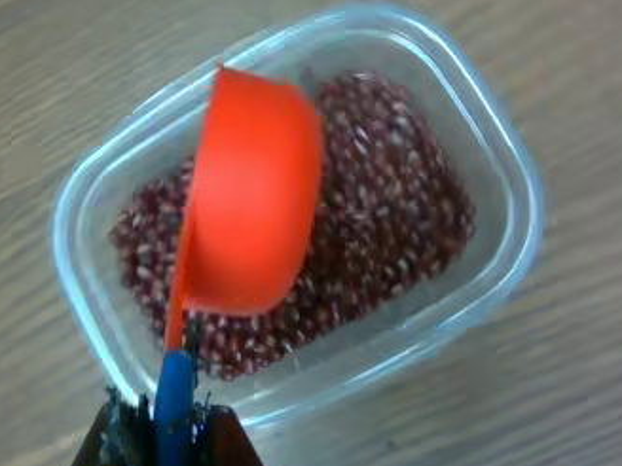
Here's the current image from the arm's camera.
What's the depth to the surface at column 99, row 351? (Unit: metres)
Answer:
0.210 metres
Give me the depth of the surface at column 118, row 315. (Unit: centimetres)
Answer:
22.0 centimetres
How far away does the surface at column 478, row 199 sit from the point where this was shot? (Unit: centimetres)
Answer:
23.6 centimetres
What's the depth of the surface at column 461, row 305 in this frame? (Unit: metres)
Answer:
0.213 metres
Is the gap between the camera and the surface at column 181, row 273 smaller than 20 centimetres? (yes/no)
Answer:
yes
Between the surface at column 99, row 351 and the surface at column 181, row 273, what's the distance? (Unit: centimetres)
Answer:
10.7 centimetres
